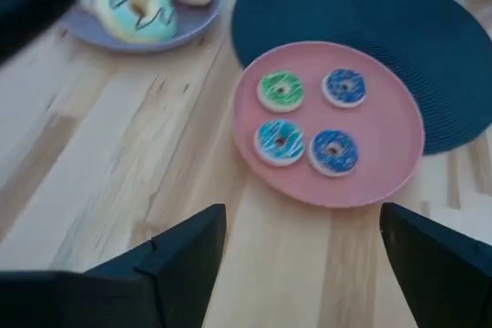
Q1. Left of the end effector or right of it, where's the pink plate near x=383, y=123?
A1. Right.

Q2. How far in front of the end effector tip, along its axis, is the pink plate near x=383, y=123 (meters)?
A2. Approx. 0.227 m.

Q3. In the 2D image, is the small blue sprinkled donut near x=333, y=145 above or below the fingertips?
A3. Above.

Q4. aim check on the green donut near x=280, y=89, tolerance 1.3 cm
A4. No.

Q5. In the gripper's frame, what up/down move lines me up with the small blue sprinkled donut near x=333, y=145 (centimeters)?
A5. Down by 2.5 cm.

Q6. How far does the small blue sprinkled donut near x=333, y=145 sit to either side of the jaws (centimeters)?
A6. Right by 4.3 cm.

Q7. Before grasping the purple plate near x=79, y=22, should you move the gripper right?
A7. No.

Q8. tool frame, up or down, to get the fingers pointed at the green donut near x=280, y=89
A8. Up.

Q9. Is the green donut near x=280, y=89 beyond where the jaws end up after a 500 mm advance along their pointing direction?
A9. No.

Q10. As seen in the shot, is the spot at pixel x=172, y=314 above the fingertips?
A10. No.

